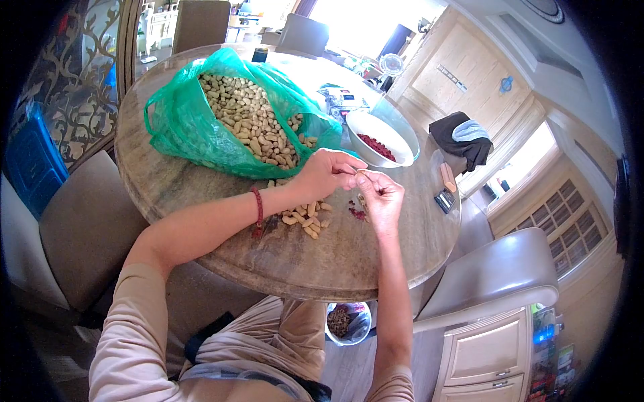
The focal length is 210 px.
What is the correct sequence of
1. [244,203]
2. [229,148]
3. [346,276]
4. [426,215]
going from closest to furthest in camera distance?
[244,203] < [229,148] < [346,276] < [426,215]

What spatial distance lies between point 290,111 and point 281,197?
19.5 cm

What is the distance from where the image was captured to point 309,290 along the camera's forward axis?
317 mm

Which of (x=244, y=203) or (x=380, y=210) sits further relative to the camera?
(x=380, y=210)

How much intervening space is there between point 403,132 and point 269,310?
2.611ft

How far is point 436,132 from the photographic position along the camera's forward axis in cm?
123.9

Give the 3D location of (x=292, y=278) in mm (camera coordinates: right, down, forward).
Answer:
(-35, 110, 299)

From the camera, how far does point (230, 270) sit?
28.5cm

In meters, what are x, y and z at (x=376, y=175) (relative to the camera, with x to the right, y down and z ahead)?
(0.100, -0.051, 0.324)

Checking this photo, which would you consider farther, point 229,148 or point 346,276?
point 346,276

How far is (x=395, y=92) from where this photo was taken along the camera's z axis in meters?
2.104

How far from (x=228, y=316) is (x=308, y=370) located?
260 millimetres

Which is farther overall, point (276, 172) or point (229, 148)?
point (276, 172)

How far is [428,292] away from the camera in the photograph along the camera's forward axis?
2.454 ft

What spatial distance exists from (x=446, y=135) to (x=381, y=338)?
1.379m

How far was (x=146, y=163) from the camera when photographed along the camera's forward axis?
288 millimetres

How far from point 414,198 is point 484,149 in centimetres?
88.7

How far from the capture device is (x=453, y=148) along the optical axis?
1084 millimetres

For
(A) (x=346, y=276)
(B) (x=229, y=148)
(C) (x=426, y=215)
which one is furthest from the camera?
(C) (x=426, y=215)

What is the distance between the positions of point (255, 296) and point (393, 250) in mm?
417

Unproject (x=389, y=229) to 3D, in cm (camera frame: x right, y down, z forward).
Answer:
(11.9, 3.7, 31.8)

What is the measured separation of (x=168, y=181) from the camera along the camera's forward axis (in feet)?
0.954

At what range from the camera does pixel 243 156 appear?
1.010 ft
